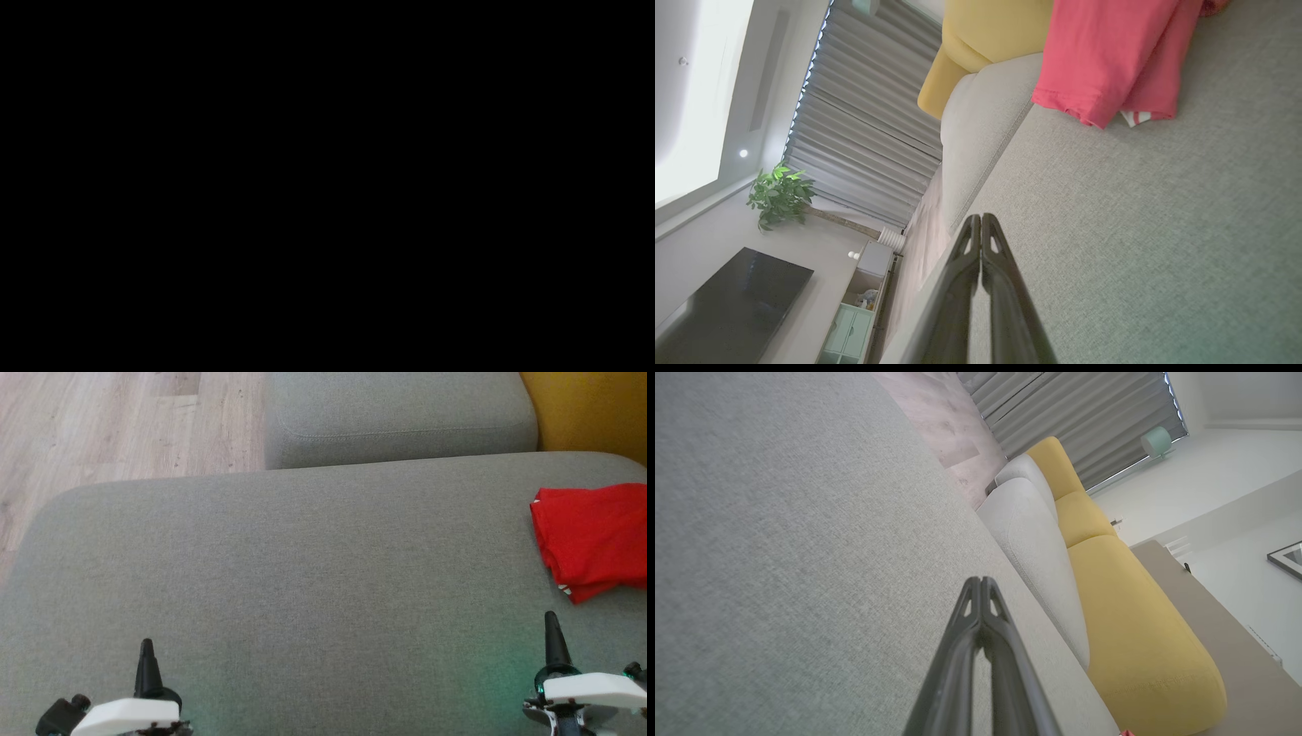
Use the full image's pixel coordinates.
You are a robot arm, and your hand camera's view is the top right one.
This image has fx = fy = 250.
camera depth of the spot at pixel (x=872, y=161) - 3.66 m
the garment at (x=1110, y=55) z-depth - 0.17 m
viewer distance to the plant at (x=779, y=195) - 2.80 m
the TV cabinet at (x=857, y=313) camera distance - 2.22 m
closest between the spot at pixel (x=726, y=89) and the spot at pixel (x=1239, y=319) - the spot at pixel (x=1239, y=319)
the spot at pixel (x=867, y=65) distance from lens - 3.12 m
